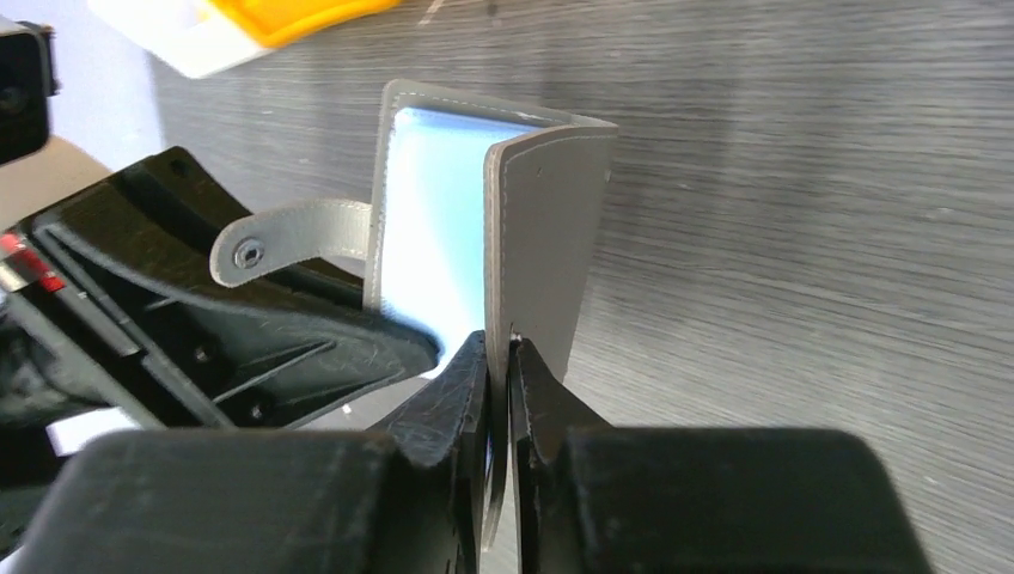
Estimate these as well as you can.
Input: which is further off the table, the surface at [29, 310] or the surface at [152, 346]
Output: the surface at [29, 310]
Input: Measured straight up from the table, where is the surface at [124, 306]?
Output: 147 millimetres
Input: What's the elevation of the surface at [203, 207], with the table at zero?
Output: 116 millimetres
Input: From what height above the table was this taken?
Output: 181 millimetres
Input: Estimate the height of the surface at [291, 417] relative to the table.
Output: 109 millimetres
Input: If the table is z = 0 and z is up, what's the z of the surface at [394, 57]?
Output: 0 millimetres
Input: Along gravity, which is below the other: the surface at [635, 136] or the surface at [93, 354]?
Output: the surface at [635, 136]
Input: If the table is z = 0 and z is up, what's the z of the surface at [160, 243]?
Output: 134 millimetres
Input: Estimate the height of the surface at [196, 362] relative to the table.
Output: 132 millimetres
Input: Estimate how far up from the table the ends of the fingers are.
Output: 80 millimetres
